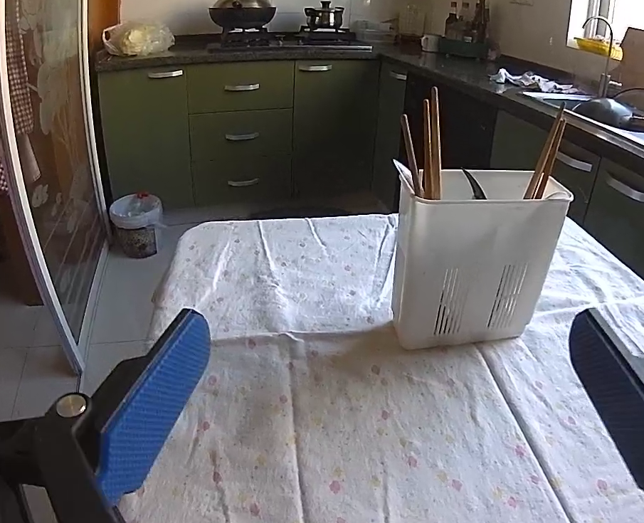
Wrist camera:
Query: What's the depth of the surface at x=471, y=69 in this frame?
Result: around 1.49 metres
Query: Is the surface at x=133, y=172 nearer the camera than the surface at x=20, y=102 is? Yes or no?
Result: no
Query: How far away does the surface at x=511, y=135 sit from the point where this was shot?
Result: around 1.08 metres
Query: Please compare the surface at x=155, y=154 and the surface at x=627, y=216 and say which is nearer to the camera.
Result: the surface at x=627, y=216
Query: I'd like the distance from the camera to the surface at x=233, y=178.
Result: around 2.01 metres
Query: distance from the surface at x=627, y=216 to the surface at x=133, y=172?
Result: around 1.89 metres
